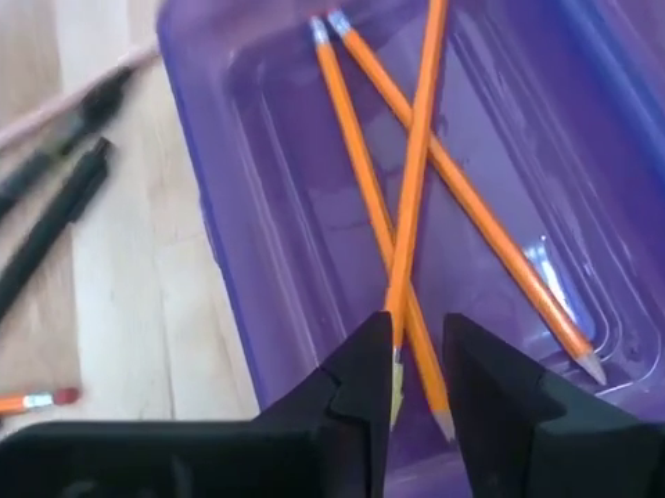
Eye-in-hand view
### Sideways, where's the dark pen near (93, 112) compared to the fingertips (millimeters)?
left: 150

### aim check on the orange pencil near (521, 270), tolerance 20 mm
no

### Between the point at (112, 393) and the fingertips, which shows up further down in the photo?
the point at (112, 393)

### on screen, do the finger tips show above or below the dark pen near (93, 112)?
below

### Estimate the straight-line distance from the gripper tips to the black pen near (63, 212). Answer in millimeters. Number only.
191

